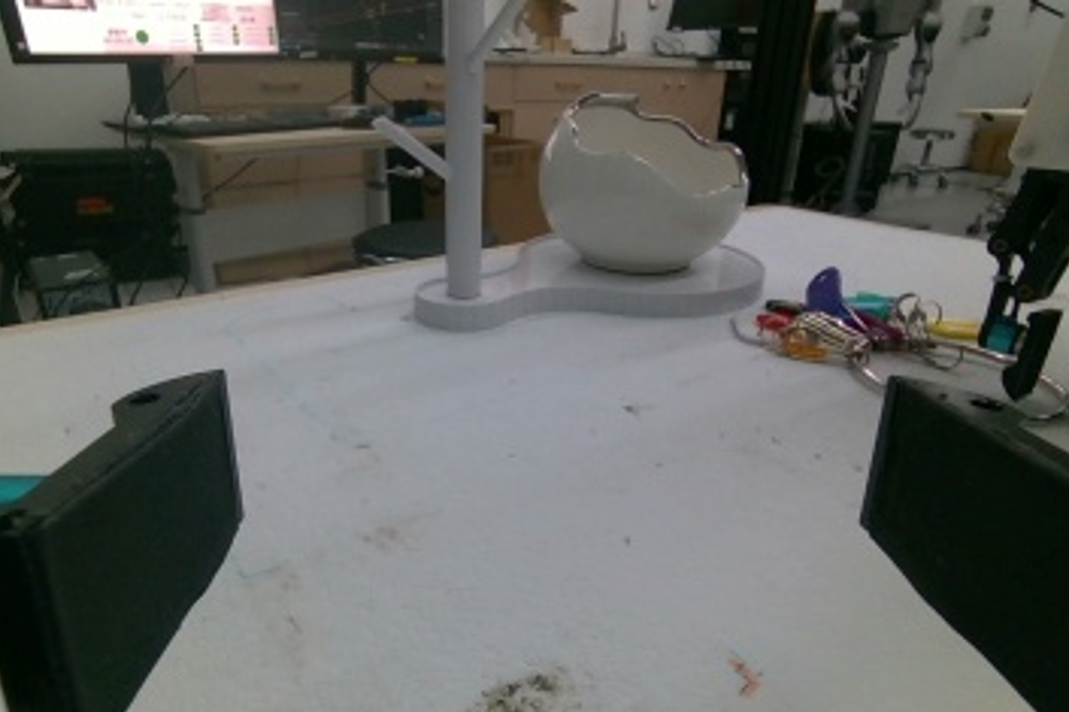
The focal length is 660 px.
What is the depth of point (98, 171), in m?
2.13
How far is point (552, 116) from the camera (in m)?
2.97
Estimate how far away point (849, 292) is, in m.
0.44
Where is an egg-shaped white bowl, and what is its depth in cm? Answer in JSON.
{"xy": [643, 186], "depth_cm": 38.1}
